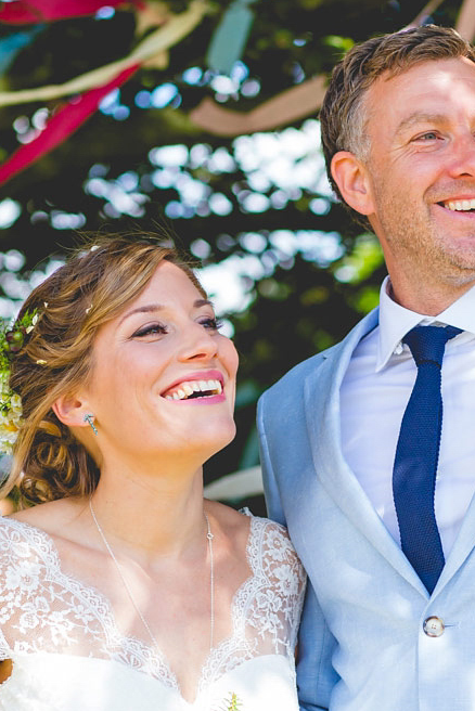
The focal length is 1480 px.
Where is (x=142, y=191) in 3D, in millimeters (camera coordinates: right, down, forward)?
(-294, -510, 4683)

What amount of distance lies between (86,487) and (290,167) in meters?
2.07

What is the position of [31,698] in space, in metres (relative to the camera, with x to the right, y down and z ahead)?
(-0.34, 0.56, 2.41)

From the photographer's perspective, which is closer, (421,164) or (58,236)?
(421,164)

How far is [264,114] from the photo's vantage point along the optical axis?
4399 mm

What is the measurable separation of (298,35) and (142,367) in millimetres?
2339

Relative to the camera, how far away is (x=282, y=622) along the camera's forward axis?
2670mm

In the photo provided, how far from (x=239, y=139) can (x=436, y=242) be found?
210 centimetres

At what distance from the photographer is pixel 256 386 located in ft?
15.0

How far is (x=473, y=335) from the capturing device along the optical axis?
8.63 feet

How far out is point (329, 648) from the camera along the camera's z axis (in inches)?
105

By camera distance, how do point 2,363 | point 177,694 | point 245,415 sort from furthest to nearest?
1. point 245,415
2. point 2,363
3. point 177,694

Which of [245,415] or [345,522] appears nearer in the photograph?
[345,522]

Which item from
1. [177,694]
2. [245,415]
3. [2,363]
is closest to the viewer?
[177,694]

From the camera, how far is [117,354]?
8.94 feet

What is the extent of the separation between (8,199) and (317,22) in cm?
112

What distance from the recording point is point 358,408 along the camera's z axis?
271cm

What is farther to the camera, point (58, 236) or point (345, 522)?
point (58, 236)

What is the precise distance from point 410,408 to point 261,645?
0.50 meters

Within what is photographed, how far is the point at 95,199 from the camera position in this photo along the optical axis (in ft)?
15.3

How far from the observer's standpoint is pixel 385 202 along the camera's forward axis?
2.80 m

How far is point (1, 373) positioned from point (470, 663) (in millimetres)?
1181

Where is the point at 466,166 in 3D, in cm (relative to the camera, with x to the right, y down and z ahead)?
(41, -34, 268)
